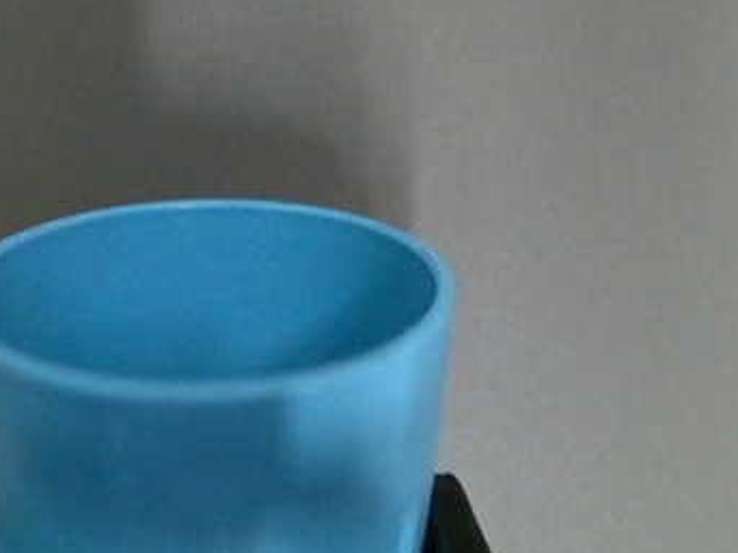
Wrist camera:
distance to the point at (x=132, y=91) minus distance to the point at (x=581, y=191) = -0.025 m
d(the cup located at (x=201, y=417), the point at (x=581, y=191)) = 0.117 m
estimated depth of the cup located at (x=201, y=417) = 0.102 m
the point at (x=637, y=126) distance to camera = 0.190 m
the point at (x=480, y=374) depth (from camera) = 0.195 m
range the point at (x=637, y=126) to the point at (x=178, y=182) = 0.102 m
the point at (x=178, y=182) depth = 0.172 m
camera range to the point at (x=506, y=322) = 0.194 m
